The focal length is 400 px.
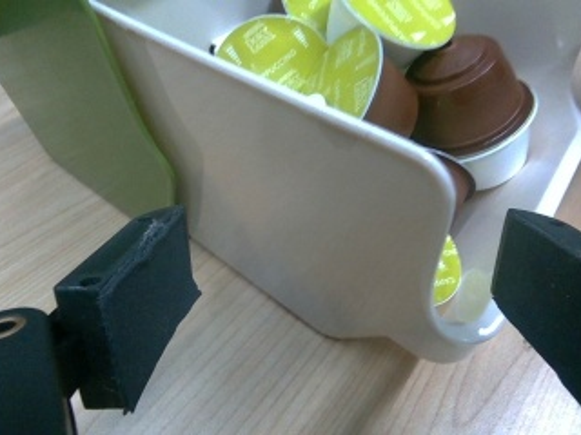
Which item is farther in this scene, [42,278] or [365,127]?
[42,278]

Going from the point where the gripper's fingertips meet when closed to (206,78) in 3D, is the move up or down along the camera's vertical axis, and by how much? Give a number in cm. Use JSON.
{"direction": "up", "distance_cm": 4.2}

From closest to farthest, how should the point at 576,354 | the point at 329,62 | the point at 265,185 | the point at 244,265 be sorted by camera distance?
the point at 576,354, the point at 265,185, the point at 329,62, the point at 244,265

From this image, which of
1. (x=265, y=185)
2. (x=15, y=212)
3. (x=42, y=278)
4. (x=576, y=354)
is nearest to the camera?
(x=576, y=354)

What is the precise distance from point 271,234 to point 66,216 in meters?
0.143

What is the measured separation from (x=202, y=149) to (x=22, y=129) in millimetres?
218

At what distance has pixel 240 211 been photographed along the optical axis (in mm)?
139

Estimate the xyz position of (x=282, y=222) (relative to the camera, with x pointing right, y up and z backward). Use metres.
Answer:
(-0.002, -0.001, -0.123)

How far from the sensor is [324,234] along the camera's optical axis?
0.364 ft

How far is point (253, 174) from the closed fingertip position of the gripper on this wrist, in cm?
3.2

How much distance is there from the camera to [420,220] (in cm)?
8.0

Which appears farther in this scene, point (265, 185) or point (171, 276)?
point (265, 185)

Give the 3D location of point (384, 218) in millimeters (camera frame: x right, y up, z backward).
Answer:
(21, 0, -88)

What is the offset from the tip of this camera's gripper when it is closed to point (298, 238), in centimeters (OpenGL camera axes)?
(-1.2, 0.1, -1.0)

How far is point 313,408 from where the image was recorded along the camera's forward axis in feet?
0.484

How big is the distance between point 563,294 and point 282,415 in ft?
0.375

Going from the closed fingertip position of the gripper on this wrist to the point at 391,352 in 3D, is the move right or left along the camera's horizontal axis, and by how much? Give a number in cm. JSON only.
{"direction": "right", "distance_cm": 2.7}

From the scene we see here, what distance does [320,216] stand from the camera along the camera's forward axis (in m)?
0.106

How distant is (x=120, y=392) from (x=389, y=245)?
0.064 metres

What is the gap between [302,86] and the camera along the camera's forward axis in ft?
0.538

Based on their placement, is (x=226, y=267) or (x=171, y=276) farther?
(x=226, y=267)

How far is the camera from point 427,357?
118 mm

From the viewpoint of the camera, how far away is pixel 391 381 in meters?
0.152

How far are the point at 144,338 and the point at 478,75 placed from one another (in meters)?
0.141

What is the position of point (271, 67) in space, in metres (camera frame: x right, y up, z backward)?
(-0.008, 0.061, -0.161)

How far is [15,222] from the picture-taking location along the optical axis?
0.218 metres

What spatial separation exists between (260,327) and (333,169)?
0.102m
